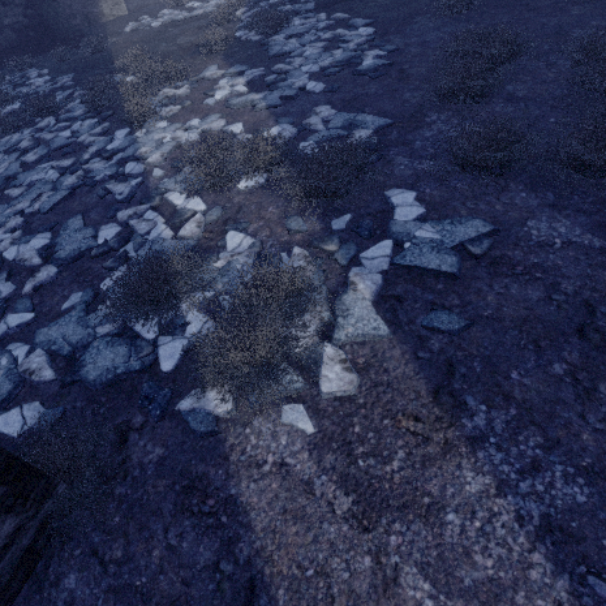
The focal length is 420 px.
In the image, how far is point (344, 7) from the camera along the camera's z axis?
1112 centimetres

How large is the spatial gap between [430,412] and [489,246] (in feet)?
6.11

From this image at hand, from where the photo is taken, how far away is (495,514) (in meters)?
2.72

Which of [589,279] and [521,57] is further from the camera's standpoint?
[521,57]

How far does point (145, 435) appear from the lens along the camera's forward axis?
11.1 ft

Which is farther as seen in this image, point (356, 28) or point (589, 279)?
point (356, 28)

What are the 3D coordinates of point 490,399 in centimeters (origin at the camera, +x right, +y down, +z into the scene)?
(134, 70, 322)

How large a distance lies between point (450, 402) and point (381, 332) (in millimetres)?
771

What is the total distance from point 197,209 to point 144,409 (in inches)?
115

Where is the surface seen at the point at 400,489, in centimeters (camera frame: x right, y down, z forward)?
(63, 124, 287)

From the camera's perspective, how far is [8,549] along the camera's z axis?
2.55 meters

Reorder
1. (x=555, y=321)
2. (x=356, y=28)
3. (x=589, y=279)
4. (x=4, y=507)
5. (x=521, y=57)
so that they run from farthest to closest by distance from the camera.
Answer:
(x=356, y=28) > (x=521, y=57) > (x=589, y=279) > (x=555, y=321) > (x=4, y=507)

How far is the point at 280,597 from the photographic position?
2535mm

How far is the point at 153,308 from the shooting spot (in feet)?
13.7

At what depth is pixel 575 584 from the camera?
8.05 ft

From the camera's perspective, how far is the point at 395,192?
501cm

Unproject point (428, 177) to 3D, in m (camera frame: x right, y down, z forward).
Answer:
(1.48, -1.52, 5.24)

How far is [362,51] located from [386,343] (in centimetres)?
718

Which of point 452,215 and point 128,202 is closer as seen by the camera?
point 452,215

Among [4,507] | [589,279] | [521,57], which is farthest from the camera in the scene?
[521,57]

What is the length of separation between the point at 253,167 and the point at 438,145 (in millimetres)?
2492

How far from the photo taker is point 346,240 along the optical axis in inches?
184

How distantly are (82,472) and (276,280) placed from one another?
2.32m
